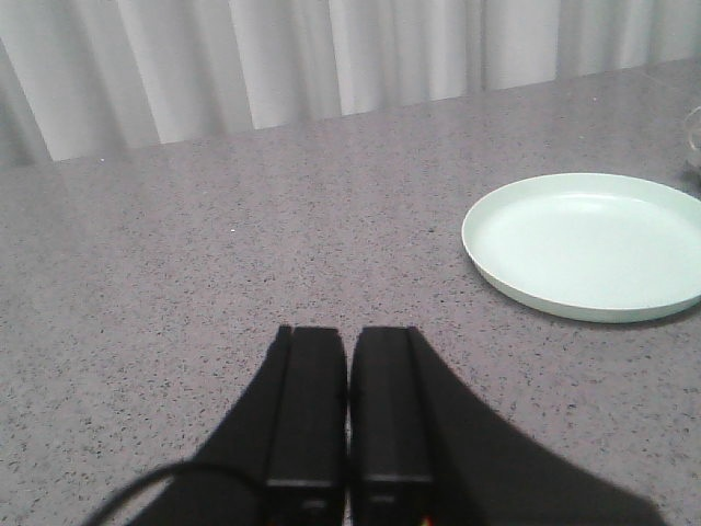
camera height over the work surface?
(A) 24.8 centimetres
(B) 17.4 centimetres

(A)

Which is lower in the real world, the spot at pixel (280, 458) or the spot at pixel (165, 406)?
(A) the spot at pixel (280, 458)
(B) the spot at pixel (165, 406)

(B)

